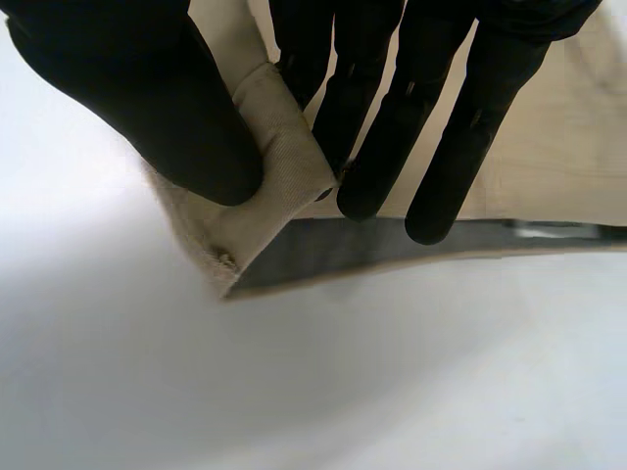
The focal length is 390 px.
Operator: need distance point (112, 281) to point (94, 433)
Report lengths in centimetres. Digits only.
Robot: 7.9
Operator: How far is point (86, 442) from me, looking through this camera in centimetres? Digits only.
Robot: 19.9
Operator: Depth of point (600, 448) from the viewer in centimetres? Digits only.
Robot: 25.5
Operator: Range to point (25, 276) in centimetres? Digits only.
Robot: 20.5
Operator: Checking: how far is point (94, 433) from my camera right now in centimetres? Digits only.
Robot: 20.0
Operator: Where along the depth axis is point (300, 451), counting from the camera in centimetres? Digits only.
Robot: 21.8
